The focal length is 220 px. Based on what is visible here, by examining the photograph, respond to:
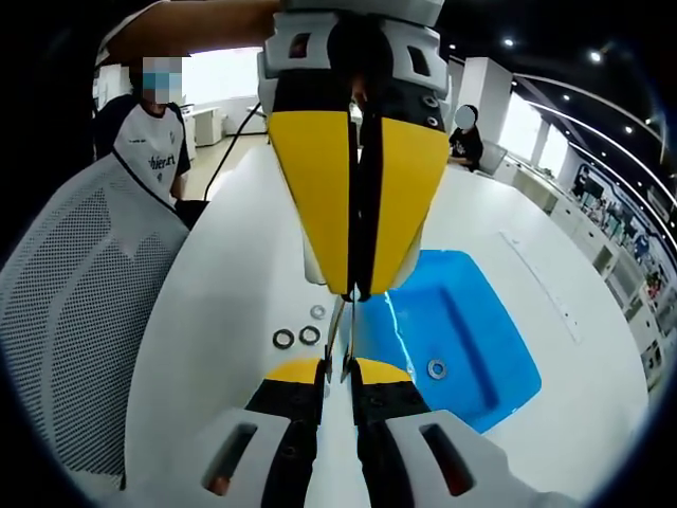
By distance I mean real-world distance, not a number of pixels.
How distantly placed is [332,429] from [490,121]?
4626 millimetres

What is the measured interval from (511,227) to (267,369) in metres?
0.58

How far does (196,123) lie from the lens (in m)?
2.68

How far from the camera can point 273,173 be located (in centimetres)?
44.3

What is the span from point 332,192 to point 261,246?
0.23m

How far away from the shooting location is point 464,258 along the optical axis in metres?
0.21

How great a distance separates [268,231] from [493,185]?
0.86 meters

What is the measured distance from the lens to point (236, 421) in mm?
48

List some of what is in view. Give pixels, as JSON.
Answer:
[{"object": "tweezers", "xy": [334, 324]}]

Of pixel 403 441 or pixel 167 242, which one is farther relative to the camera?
pixel 167 242

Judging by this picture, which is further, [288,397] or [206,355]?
[206,355]

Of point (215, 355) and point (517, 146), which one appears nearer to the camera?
point (215, 355)

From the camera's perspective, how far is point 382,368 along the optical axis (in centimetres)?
8.8

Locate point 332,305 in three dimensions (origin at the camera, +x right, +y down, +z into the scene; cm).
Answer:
(-0.8, 4.5, 21.0)

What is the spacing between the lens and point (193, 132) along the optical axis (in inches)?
96.77

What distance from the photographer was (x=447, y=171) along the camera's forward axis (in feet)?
2.21

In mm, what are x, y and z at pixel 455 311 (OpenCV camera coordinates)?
(124, 58, 216)

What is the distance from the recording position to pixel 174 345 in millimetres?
145
